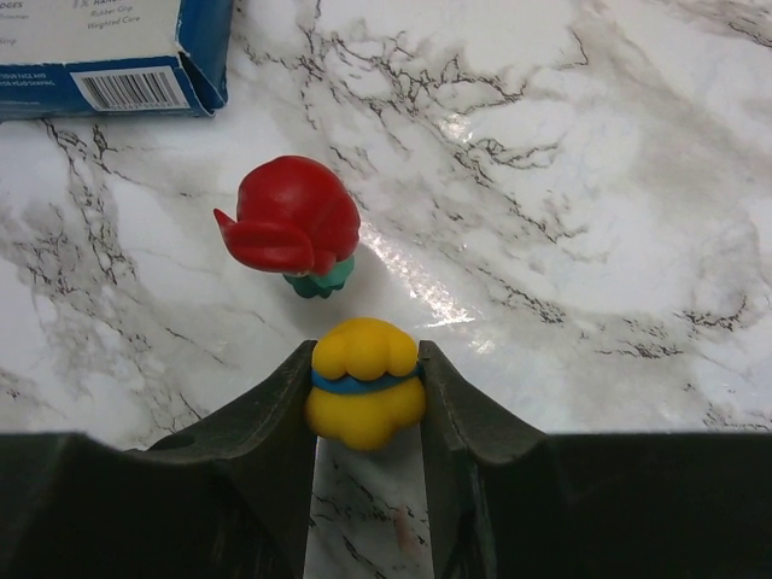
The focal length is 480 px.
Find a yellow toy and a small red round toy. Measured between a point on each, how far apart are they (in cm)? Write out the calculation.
Yellow toy: at (368, 395), depth ≈ 11.4 cm
Small red round toy: at (296, 226), depth ≈ 11.9 cm
Offset across the image ≈ 4.5 cm
Depth offset = 11.9 - 11.4 = 0.5 cm
Straight-line distance = √(offset across the image² + depth offset²) = √(4.5² + 0.5²) = 4.5 cm
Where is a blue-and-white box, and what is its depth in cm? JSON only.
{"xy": [76, 57], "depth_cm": 16.5}
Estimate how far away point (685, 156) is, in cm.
15.8
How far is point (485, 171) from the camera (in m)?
0.166
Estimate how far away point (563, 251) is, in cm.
15.6
